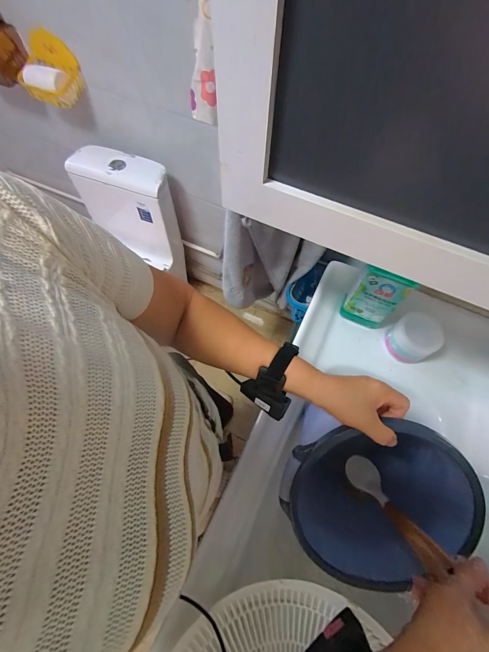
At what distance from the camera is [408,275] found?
35.1 cm

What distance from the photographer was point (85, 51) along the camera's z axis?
0.75 meters

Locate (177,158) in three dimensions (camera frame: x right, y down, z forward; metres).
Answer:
(-0.224, -0.564, 0.973)

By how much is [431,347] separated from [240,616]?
56.6cm

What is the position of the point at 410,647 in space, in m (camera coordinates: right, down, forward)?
(0.151, 0.291, 0.262)

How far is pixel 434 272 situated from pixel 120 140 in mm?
1061

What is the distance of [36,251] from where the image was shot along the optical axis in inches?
7.54

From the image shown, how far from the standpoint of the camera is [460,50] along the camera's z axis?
281 mm

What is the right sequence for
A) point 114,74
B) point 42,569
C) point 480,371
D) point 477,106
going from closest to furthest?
point 42,569
point 477,106
point 480,371
point 114,74

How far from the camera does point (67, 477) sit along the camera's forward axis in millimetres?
169

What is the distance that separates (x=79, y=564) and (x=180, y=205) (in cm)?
120.6

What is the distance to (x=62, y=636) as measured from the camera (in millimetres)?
149

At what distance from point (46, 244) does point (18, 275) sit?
0.106 feet

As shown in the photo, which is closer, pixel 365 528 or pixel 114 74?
pixel 365 528

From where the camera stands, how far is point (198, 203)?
1.14 metres

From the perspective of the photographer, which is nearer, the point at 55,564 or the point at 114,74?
the point at 55,564

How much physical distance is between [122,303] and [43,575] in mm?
193

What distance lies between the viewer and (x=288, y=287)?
1023mm

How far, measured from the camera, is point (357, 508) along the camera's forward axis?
48.2 centimetres

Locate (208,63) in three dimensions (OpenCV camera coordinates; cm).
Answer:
(-6.7, -49.7, 54.6)

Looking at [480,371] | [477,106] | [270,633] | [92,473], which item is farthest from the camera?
[480,371]

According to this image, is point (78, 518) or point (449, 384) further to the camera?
point (449, 384)

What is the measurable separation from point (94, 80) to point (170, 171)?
0.30 m
